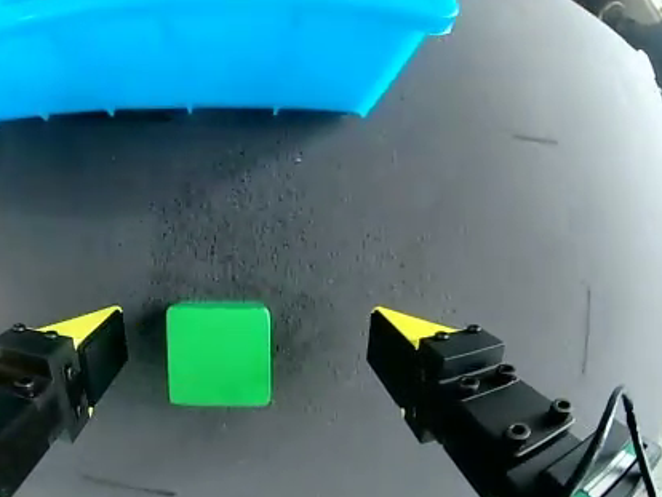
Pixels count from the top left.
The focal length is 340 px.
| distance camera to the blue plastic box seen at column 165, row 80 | 9 centimeters |
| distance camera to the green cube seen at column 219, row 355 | 9 centimeters |
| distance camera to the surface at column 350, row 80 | 11 centimeters |
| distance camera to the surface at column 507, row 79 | 16 centimeters |
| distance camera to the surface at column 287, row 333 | 12 centimeters |
